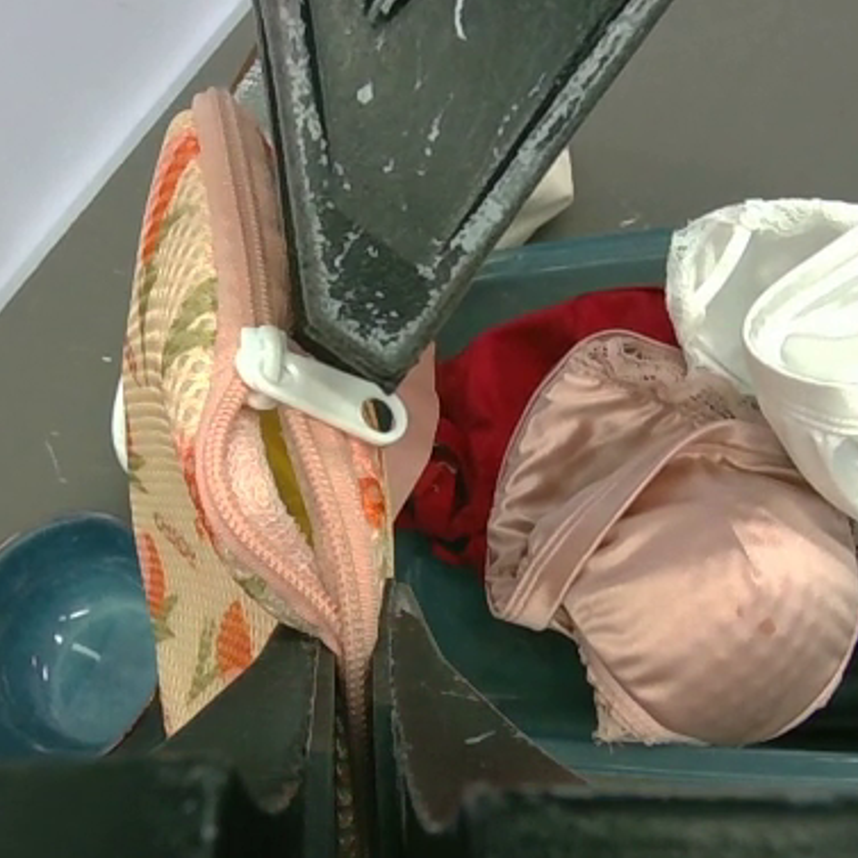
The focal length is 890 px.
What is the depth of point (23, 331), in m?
0.646
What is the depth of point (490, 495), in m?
0.433
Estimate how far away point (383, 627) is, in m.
0.118
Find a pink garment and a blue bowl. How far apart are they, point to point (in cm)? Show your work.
Pink garment: at (656, 531), depth ≈ 32.1 cm
Blue bowl: at (46, 672), depth ≈ 49.2 cm
Gap across the image ≈ 29.2 cm
Depth gap = 49.2 − 32.1 = 17.1 cm
Distance = √(gap across the image² + depth gap²) = √(29.2² + 17.1²) = 33.8 cm
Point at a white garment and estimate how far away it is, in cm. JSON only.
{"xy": [809, 299], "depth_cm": 34.5}
